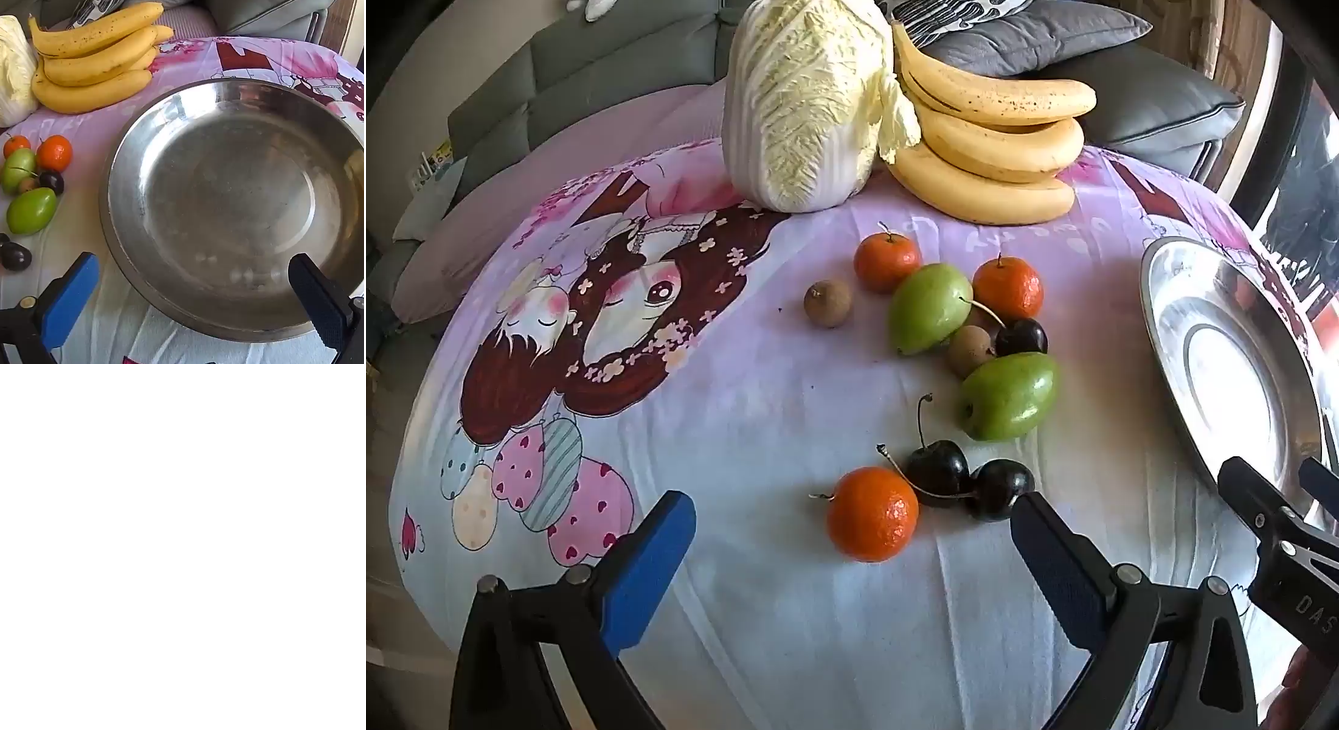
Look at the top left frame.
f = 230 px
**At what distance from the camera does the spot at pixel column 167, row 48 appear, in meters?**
0.363 m

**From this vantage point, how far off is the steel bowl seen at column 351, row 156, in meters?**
0.174 m

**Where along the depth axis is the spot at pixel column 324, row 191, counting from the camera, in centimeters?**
17.8 cm

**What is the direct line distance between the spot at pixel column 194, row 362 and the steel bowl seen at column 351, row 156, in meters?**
0.219 m

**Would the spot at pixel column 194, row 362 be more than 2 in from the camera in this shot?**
Yes

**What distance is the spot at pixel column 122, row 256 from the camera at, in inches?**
5.2 in

